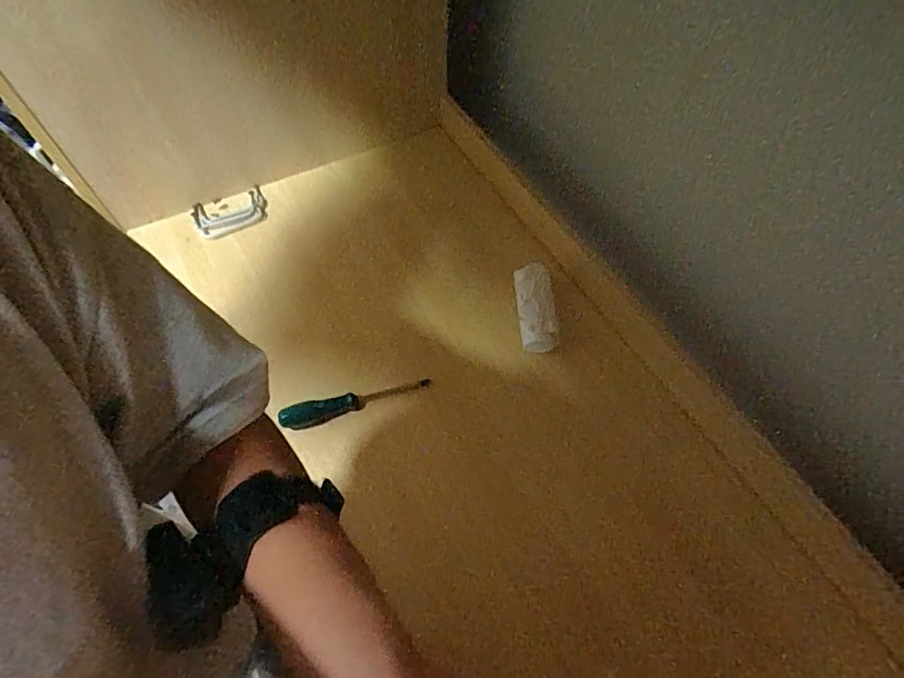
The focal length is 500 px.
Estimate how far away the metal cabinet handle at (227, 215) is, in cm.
85.3
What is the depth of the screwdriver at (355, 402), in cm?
66.2
